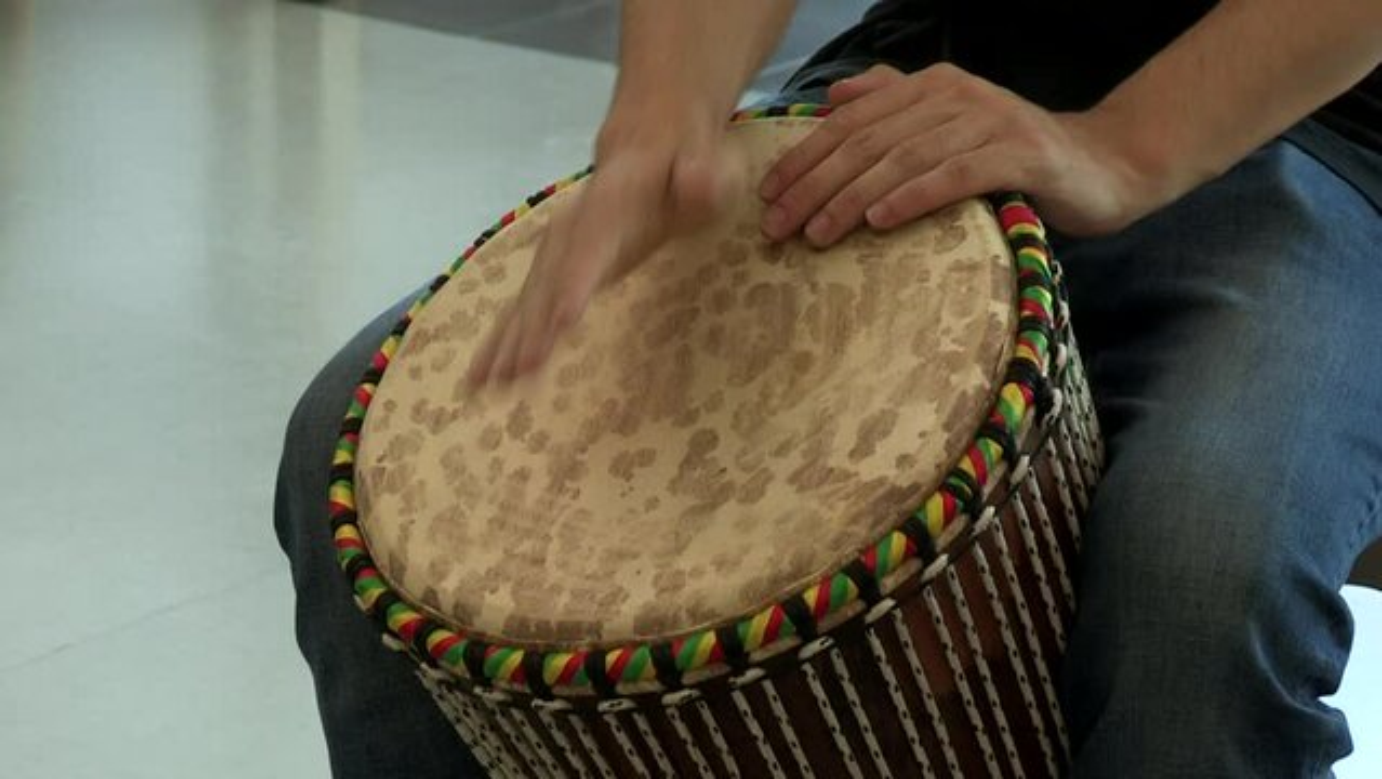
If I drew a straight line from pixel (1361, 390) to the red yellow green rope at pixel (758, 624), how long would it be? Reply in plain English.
The distance of pixel (1361, 390) from the red yellow green rope at pixel (758, 624) is about 1.3 feet.
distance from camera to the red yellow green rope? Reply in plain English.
The camera sees the red yellow green rope at a depth of 5.4 feet.
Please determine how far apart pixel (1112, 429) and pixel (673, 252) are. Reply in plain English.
Measured point to point, pixel (1112, 429) and pixel (673, 252) are 0.8 feet apart.
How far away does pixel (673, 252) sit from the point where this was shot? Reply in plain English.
Looking through the camera, pixel (673, 252) is about 6.0 feet away.
